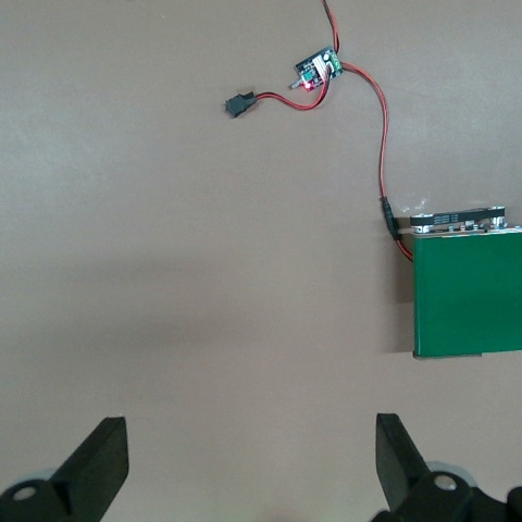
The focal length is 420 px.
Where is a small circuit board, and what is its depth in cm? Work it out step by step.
Location: (322, 65)
Edges: (291, 84), (338, 58)
Size in pixels = √((338 − 291)² + (84 − 58)²) = 54 px
Actual size ≈ 6.3 cm
Depth = focal length × actual size / size in pixels = 420 × 6.3 / 54 = 49.0 cm
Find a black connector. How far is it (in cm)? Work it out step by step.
Location: (239, 103)
Edges: (226, 111), (254, 97)
Size in pixels = √((254 − 226)² + (111 − 97)²) = 31 px
Actual size ≈ 3.9 cm
Depth = focal length × actual size / size in pixels = 420 × 3.9 / 31 = 52.8 cm
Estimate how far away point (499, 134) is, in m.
0.53
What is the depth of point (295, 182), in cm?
54.7
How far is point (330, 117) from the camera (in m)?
0.53
